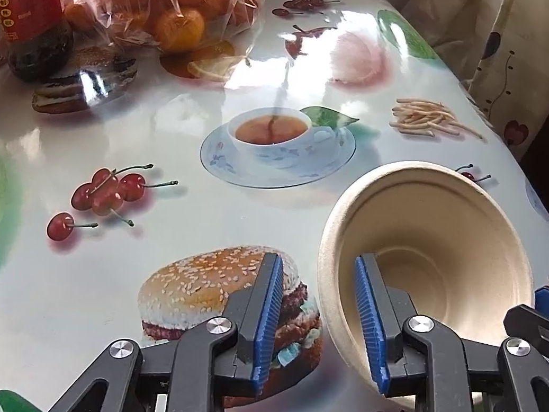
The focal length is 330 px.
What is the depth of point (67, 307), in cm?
12.5
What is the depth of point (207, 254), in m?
0.17
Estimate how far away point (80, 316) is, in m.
0.13
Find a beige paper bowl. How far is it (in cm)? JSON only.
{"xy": [442, 241], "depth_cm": 19.1}
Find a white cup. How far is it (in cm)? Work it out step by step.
Position in the image: (298, 151)
Endpoints: (230, 138), (335, 138)
Size in pixels = 335 - 230 = 105 px
True size ≈ 7.5 cm
Distance from the camera = focal length * true size / size in pixels = 330 * 7.5 / 105 = 23.6 cm
